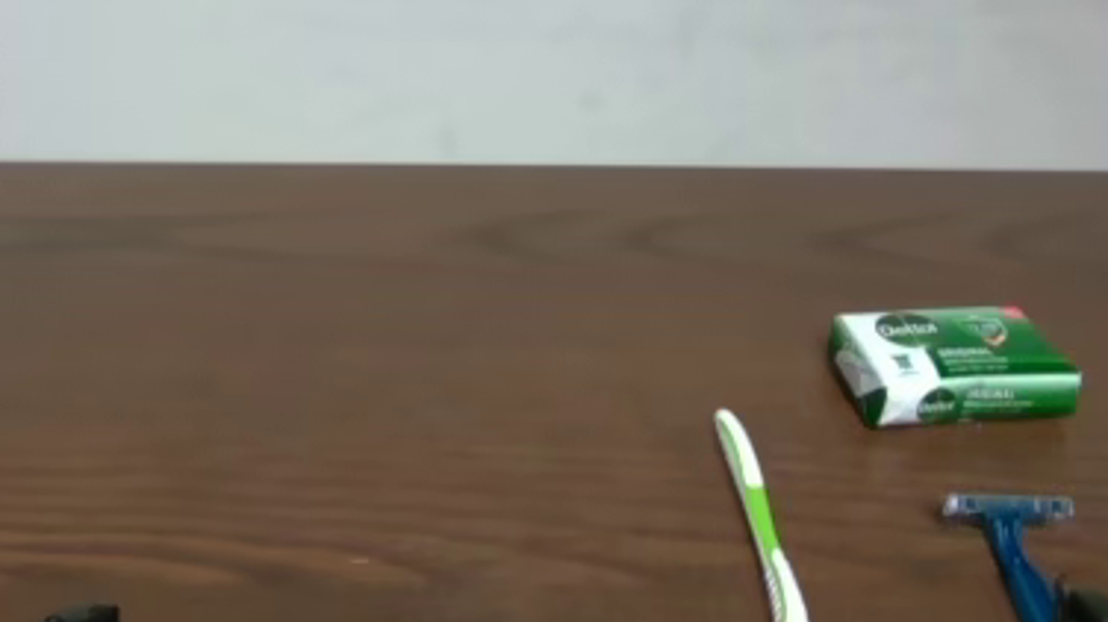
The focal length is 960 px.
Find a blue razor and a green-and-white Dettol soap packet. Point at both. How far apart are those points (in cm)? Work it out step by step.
Blue razor: at (1006, 514), depth ≈ 33.9 cm
Green-and-white Dettol soap packet: at (959, 364), depth ≈ 38.6 cm
Difference across the image ≈ 5.1 cm
Depth difference = 38.6 - 33.9 = 4.7 cm
Total distance = √(difference across the image² + depth difference²) = √(5.1² + 4.7²) = 6.9 cm
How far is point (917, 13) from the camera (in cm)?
56.9
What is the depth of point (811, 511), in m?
0.351
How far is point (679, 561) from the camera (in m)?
0.329
